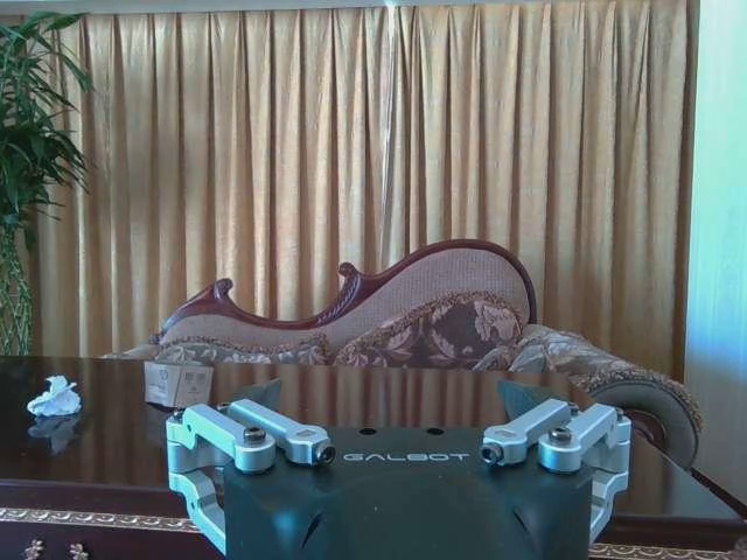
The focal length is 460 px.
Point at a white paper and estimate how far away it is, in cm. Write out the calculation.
Position in the image: (61, 401)
Edges: (54, 376), (54, 415)
Apparent size = 415 − 376 = 39 px
Real size ≈ 5.0 cm
Distance from the camera = focal length × real size ÷ apparent size = 460 × 5.0 ÷ 39 = 59.0 cm
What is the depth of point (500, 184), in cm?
252.4
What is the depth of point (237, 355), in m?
1.787
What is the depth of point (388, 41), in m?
2.473
